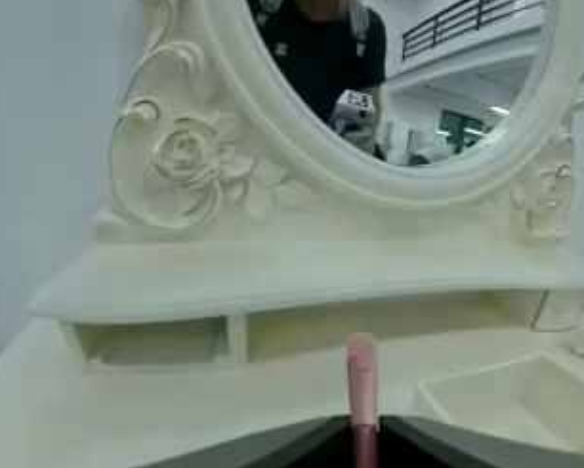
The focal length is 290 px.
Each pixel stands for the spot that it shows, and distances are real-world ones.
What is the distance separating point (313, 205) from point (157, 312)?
0.640 ft

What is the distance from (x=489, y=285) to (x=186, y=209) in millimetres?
331

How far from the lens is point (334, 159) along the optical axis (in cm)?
30.1

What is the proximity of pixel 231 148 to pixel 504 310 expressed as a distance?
0.431 metres

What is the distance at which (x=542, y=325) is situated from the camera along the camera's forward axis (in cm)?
29.0

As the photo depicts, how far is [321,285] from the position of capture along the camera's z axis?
0.237 meters

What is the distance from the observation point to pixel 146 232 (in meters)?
0.309

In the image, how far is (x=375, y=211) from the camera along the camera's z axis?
0.331 metres

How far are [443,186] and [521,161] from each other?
137 mm

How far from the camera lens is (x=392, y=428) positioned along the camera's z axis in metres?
0.080

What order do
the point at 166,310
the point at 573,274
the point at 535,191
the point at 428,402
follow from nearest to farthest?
the point at 428,402, the point at 166,310, the point at 573,274, the point at 535,191

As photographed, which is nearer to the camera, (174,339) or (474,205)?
(174,339)

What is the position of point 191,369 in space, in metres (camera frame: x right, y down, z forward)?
(-0.098, 0.123, 0.253)

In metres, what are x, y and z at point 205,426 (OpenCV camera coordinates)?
(-0.074, 0.146, 0.197)

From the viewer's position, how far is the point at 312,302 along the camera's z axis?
0.226 m

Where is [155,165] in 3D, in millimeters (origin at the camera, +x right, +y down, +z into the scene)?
(-134, -68, 282)

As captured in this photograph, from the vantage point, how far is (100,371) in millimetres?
241

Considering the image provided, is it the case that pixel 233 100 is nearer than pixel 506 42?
Yes

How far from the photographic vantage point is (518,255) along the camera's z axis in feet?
1.097

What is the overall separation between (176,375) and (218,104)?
0.844ft

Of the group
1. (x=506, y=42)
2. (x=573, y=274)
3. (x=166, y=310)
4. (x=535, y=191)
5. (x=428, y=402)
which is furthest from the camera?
(x=506, y=42)

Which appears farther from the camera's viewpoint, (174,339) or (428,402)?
(174,339)

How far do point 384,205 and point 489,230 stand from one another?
18.6 cm
